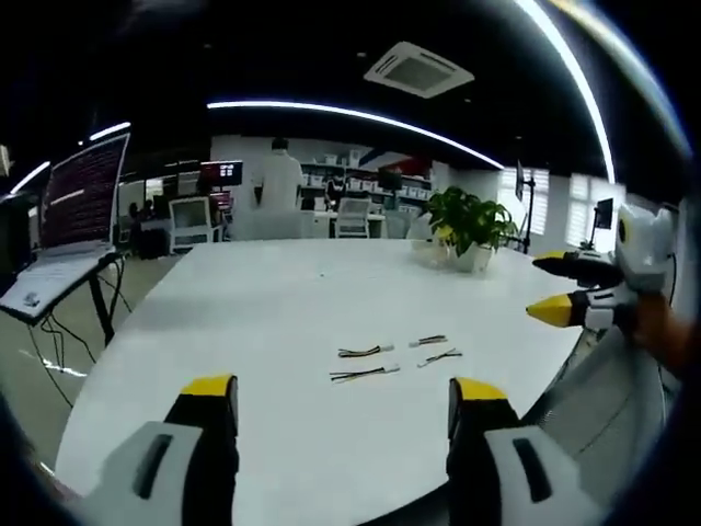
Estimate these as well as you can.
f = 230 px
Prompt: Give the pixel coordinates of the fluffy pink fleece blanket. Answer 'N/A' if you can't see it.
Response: N/A

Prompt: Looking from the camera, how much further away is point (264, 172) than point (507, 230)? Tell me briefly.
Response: Roughly 1572 millimeters.

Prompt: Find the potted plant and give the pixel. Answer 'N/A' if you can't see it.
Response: (471, 228)

